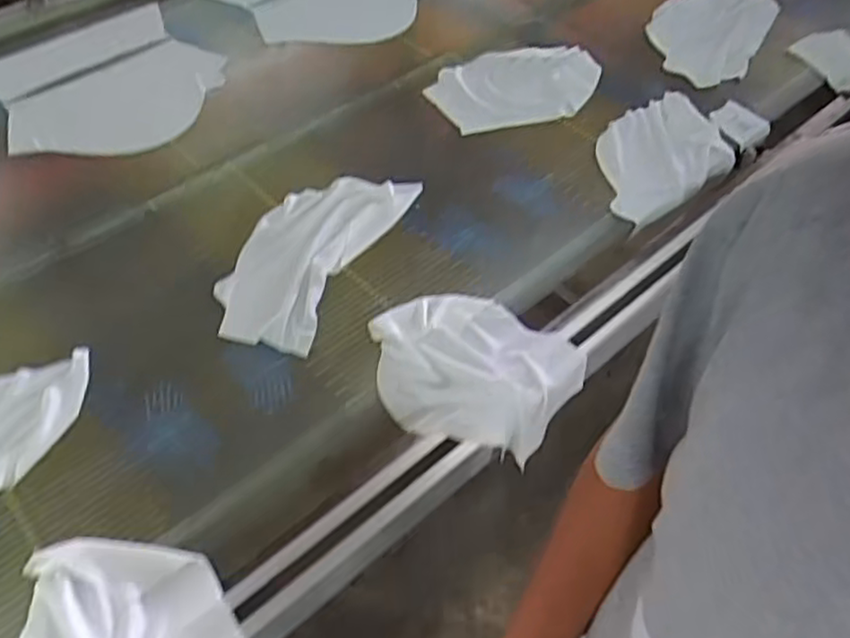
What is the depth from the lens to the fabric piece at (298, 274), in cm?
103.3
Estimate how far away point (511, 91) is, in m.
1.29
